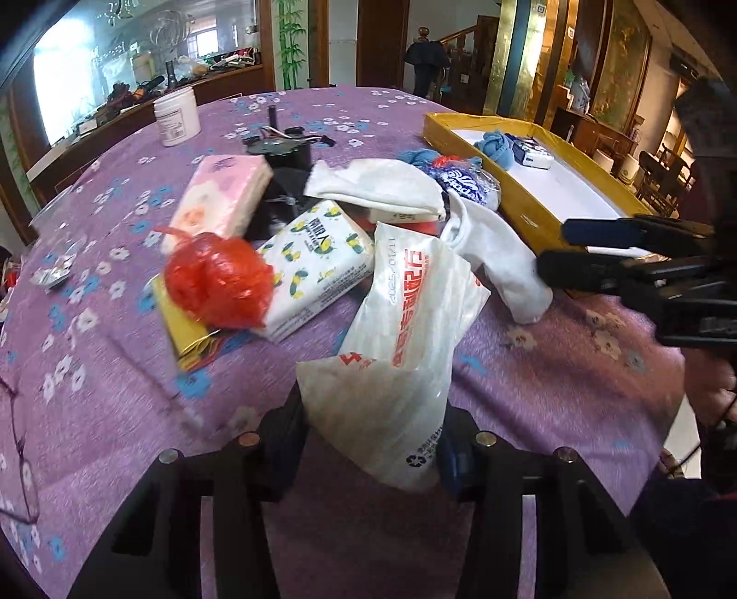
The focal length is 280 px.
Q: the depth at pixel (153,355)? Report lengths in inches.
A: Roughly 5.6 inches from the viewpoint.
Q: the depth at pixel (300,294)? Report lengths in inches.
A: Roughly 5.3 inches from the viewpoint.
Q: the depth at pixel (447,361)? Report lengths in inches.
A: Roughly 3.7 inches from the viewpoint.
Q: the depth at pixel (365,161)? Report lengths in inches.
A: Roughly 7.7 inches from the viewpoint.
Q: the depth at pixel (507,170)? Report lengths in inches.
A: Roughly 11.6 inches from the viewpoint.
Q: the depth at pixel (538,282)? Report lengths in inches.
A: Roughly 5.6 inches from the viewpoint.
